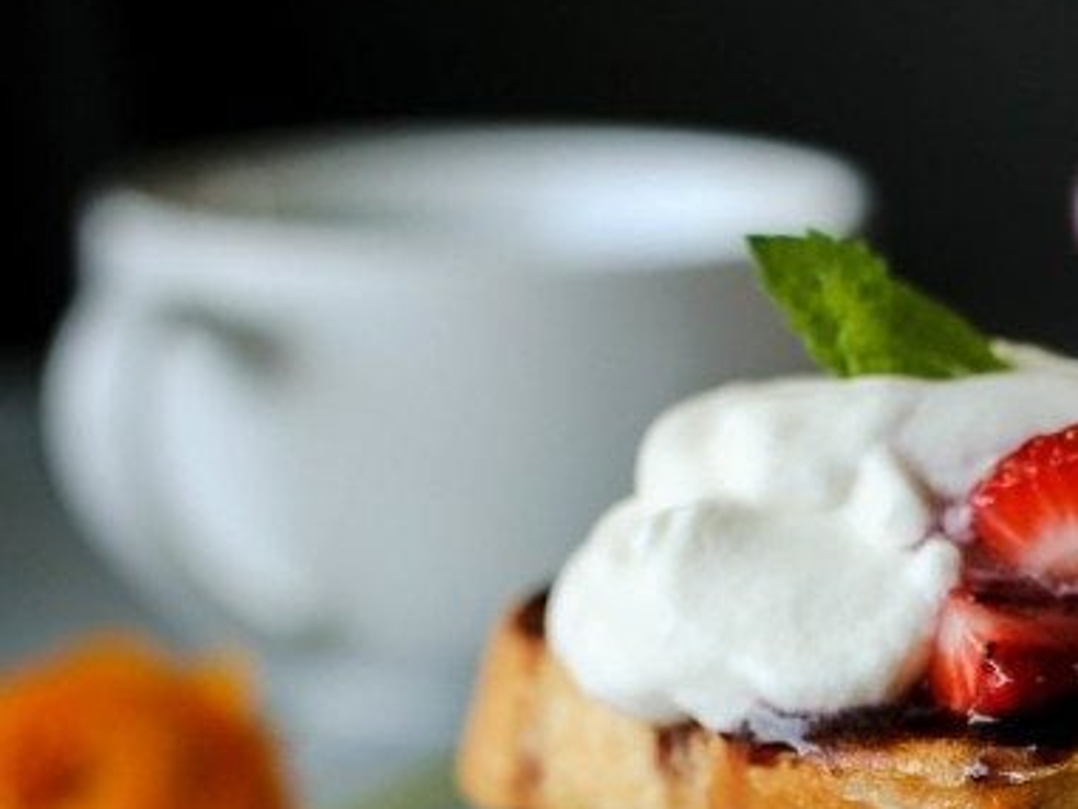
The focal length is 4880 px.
### Which sits closer to the camera, the white ceramic mug at (403,374) or the french toast slice at (977,799), in this frame?
the french toast slice

### Let me know the depth of the mint leaf garnish at (867,312). [m]
0.491 metres

### Quick question, how long is the white ceramic mug at (403,374), in m?
0.123 metres

